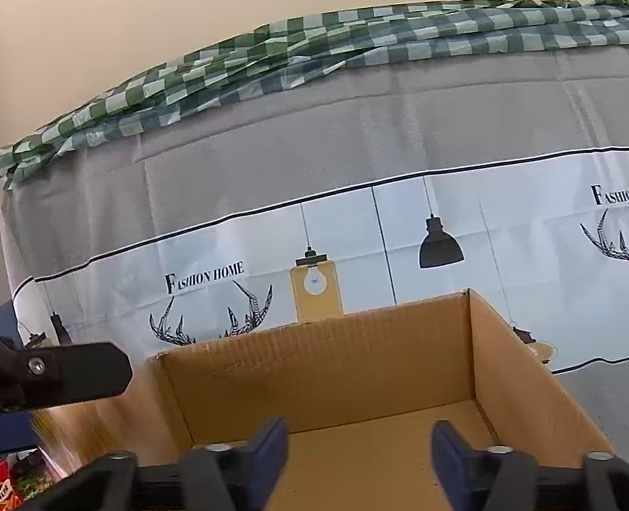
### Determine whether the surface at (x=406, y=183) is positioned at a distance of less than 500mm from the camera. (Y/N)
N.

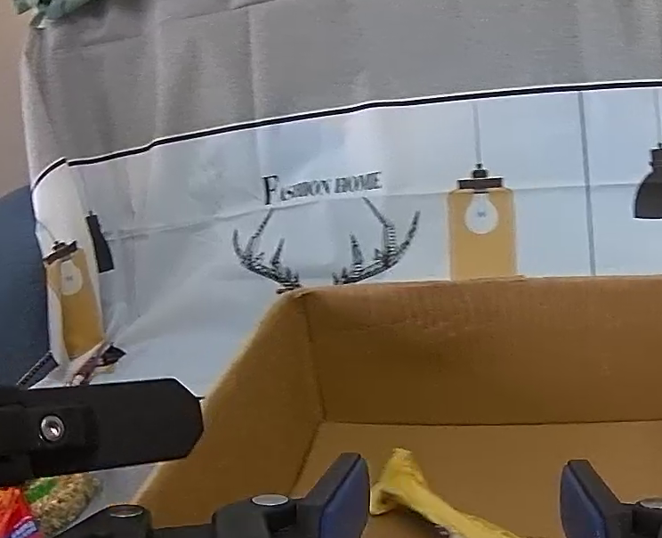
### Determine whether the surface at (x=613, y=254) is positioned at a distance of less than 1000mm from the camera. (Y/N)
Y.

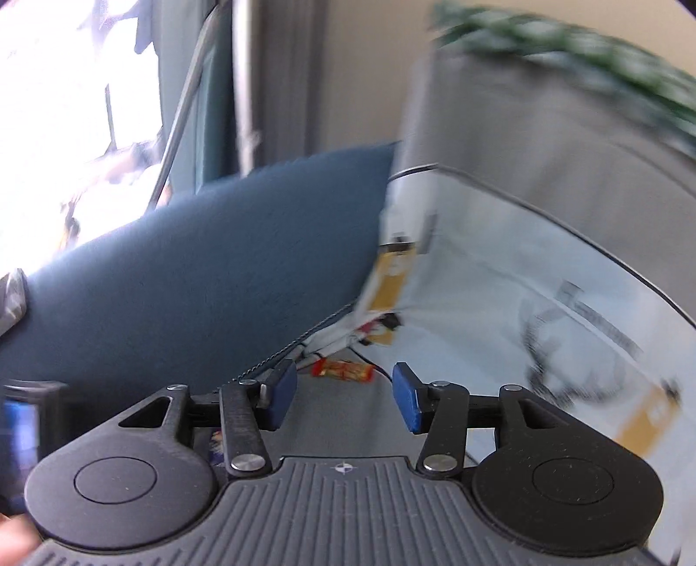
### Determine whether the surface at (x=511, y=339) is positioned at a distance of less than 610mm from the camera. (Y/N)
Y.

